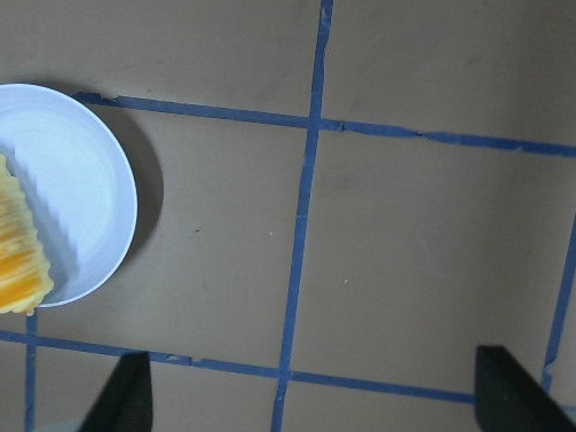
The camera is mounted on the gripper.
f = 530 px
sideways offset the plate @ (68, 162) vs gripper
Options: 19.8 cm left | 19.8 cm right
19.8 cm left
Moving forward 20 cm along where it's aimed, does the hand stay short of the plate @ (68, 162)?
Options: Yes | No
Yes
